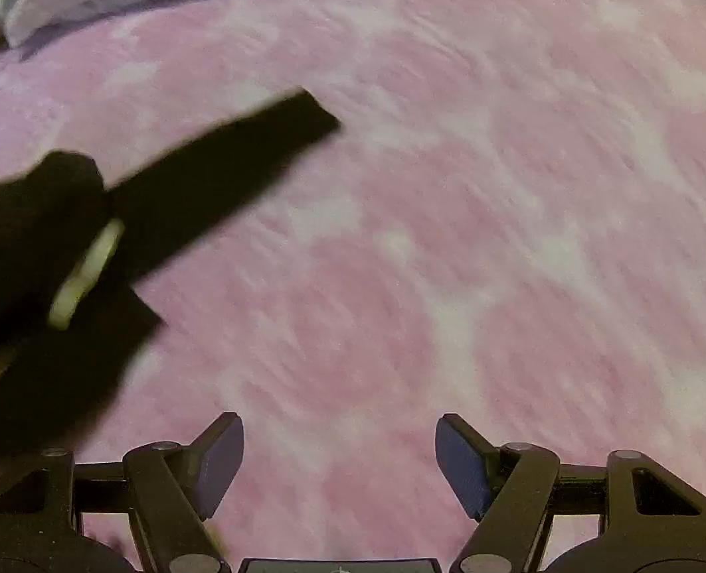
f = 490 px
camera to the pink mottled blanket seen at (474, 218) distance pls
Measured from the camera, the pink mottled blanket seen at (474, 218) is 34.5 centimetres away.
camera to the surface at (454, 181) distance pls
Measured from the camera, the surface at (454, 181) is 36.2 centimetres away.
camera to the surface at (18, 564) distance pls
Measured from the camera, the surface at (18, 564) is 4.7 centimetres away.
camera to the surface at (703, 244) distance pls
Measured from the camera, the surface at (703, 244) is 30.6 centimetres away.
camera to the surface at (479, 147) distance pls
Measured from the camera, the surface at (479, 147) is 37.6 centimetres away.
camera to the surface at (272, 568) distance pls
Measured from the camera, the surface at (272, 568) is 5.6 centimetres away.
